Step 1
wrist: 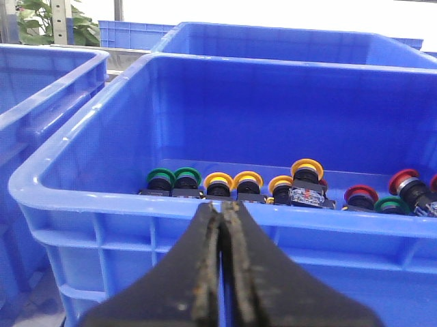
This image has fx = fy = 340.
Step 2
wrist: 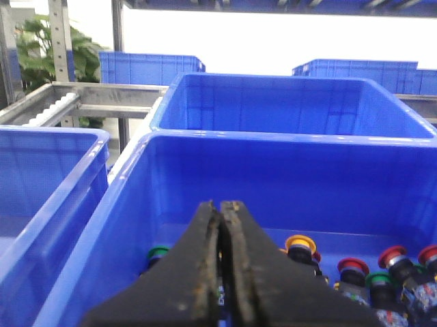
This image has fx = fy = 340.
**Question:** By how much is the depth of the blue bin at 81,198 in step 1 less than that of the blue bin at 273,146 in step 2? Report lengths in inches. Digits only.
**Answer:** 11.2

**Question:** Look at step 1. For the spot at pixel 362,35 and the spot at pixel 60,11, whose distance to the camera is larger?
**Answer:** spot at pixel 60,11

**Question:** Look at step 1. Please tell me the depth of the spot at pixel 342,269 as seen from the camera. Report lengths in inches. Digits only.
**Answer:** 7.2

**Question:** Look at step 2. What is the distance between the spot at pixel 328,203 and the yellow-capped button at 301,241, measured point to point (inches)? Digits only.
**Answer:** 3.7

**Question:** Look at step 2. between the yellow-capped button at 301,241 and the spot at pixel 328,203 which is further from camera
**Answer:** spot at pixel 328,203

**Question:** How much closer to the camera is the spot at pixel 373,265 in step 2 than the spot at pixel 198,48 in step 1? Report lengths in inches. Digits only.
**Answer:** 10.0

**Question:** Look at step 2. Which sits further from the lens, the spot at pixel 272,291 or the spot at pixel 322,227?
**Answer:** spot at pixel 322,227

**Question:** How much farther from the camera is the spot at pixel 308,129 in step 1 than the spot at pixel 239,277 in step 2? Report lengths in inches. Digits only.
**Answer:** 15.6

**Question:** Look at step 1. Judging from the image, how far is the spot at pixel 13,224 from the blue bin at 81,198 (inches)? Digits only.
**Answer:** 5.3

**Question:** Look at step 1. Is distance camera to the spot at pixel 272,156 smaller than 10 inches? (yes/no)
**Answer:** No

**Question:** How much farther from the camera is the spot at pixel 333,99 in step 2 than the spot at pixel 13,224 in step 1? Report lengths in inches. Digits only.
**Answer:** 17.9

